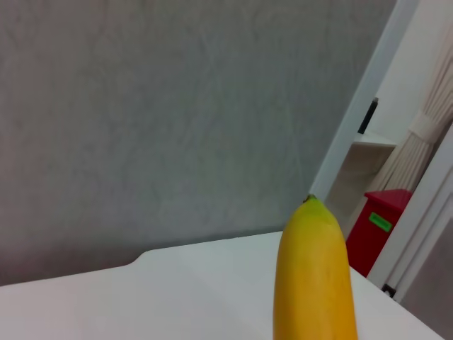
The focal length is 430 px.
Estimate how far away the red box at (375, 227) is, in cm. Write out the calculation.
Physical size ≈ 14.0 cm
Endpoints: (358, 218), (389, 235)
Size in the image = sqrt((389 - 358)^2 + (235 - 218)^2) = 35 px
Distance from the camera = focal length * physical size / size in the image = 430 * 14.0 / 35 = 172.0 cm
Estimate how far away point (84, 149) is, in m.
0.488
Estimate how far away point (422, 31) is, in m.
2.020
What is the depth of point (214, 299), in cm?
56.3
